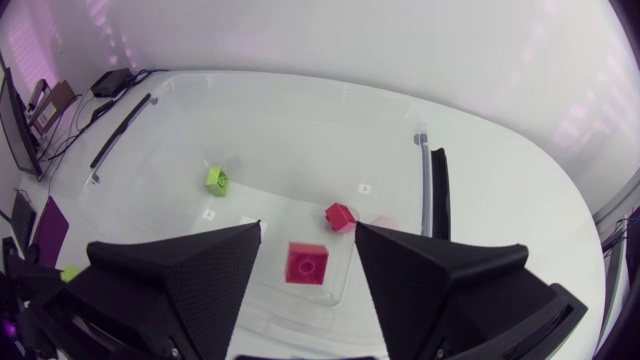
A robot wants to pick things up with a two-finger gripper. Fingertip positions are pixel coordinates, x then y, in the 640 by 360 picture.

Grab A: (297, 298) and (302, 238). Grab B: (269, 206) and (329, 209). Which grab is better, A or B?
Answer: A

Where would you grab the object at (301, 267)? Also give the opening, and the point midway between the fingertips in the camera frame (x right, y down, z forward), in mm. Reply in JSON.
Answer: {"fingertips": [[275, 265], [342, 269]], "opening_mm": 47, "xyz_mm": [-2, 70, 148]}

